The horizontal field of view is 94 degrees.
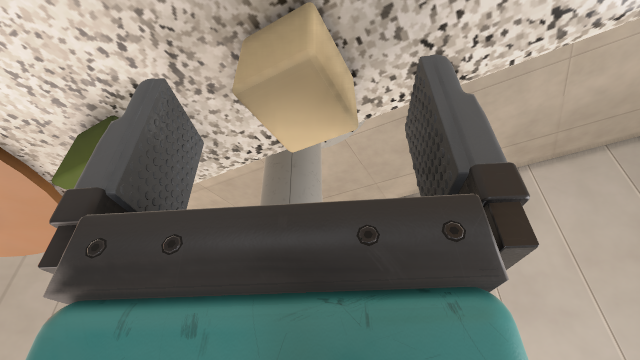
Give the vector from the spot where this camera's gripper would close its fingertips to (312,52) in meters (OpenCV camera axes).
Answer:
(0.007, -0.016, -0.015)

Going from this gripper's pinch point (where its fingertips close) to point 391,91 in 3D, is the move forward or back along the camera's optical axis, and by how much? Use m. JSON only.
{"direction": "forward", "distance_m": 0.048}

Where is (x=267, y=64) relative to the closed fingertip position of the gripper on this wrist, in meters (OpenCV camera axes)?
(-0.011, -0.015, -0.007)

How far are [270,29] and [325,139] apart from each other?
0.183 feet

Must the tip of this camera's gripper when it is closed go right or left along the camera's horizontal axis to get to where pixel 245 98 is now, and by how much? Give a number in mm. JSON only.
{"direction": "left", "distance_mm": 22}

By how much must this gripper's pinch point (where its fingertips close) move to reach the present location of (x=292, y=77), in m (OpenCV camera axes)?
(-0.001, -0.009, -0.008)

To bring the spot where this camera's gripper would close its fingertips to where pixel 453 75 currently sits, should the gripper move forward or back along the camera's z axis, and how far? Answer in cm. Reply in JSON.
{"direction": "back", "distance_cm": 2.7}

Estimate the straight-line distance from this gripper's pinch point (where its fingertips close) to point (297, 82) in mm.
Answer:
10

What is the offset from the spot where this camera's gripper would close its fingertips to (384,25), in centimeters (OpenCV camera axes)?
(4.1, -4.2, 1.6)

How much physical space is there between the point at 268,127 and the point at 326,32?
0.166ft

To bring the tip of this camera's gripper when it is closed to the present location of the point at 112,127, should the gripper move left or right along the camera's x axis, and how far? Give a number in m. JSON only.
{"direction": "left", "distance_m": 0.059}

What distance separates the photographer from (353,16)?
5.48 inches

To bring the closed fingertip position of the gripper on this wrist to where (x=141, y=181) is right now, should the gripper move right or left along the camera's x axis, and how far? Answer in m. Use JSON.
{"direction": "left", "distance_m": 0.048}

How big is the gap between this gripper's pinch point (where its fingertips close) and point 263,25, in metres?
0.05

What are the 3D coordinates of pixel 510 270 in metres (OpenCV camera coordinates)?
(0.805, 0.382, 1.272)

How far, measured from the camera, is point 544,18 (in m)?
0.14

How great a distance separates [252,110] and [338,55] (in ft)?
0.17

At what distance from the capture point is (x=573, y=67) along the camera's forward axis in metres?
1.00

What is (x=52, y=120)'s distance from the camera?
191 millimetres

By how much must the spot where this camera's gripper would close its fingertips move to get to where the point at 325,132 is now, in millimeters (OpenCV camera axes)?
(13, 9, 18)
